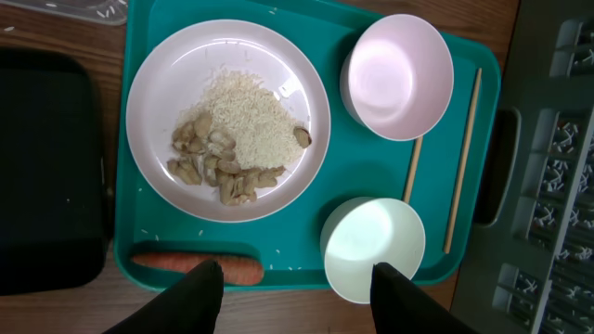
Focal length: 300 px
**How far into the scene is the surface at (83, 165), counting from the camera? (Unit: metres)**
Close to 0.265 metres.

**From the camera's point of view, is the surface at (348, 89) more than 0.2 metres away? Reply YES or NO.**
YES

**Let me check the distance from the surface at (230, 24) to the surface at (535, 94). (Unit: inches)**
Close to 13.8 inches.

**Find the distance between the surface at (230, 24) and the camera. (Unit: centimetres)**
Roughly 26.5 centimetres from the viewpoint.

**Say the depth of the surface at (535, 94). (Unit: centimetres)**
The camera is 35.1 centimetres from the surface at (535, 94).

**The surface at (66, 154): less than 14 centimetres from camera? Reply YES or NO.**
NO

